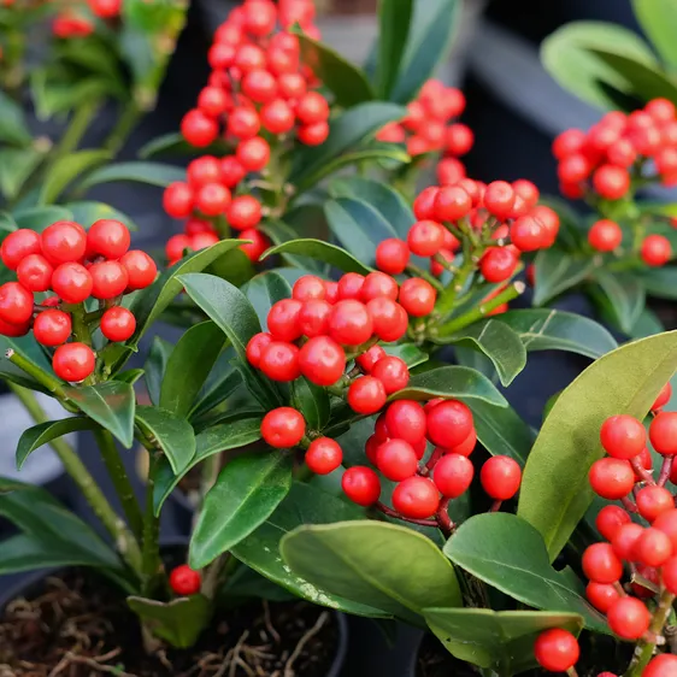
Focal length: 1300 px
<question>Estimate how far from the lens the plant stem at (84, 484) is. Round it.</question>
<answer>32cm</answer>
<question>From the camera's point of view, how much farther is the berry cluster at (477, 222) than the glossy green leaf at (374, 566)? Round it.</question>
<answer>7cm</answer>
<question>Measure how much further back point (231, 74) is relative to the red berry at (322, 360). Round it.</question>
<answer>10cm</answer>
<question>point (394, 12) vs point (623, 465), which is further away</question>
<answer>Point (394, 12)</answer>
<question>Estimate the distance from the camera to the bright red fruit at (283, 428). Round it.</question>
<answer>25cm</answer>
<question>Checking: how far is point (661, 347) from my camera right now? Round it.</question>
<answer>25cm</answer>
